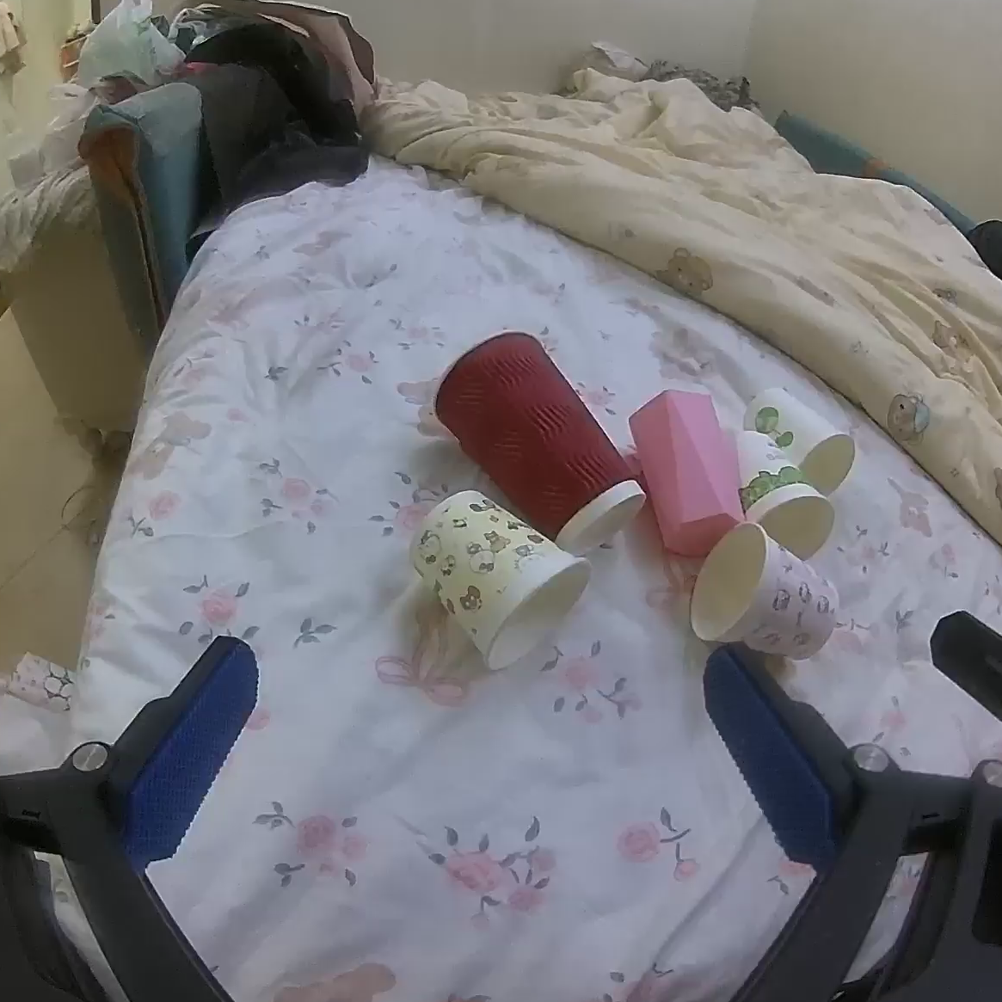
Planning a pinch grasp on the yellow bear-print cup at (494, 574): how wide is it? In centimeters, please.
5.7 cm wide.
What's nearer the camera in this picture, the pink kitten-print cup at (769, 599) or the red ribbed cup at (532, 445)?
Pretty sure it's the pink kitten-print cup.
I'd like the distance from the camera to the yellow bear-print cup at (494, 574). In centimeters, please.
Around 23.2 cm.
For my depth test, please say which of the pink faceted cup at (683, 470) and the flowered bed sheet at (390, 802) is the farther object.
Looks like the pink faceted cup.
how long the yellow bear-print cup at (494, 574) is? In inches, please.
I'd say 3.5 in.
